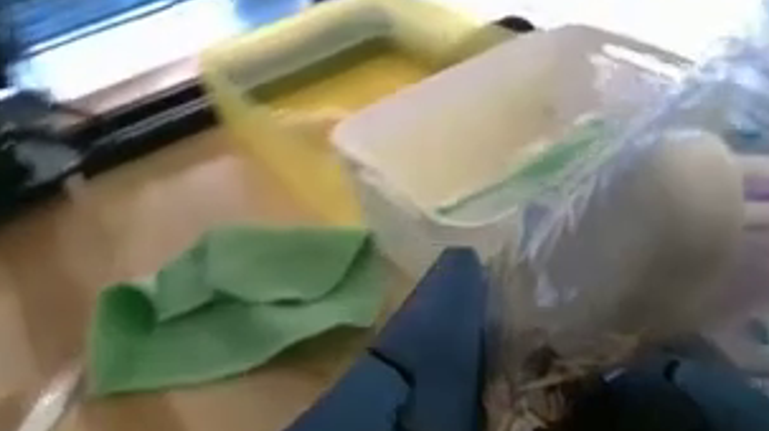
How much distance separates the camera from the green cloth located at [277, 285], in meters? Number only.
0.482
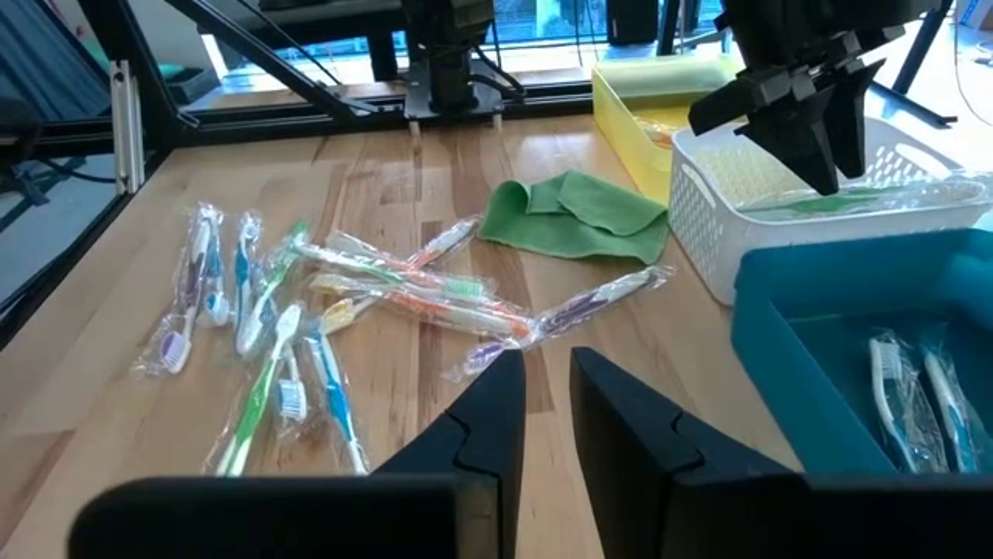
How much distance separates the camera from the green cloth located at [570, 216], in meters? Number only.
0.475
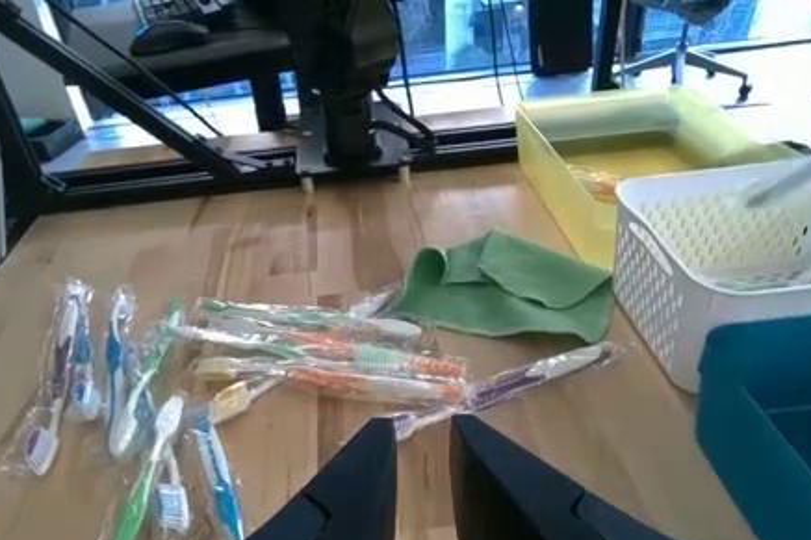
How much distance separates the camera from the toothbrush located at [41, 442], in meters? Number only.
0.380
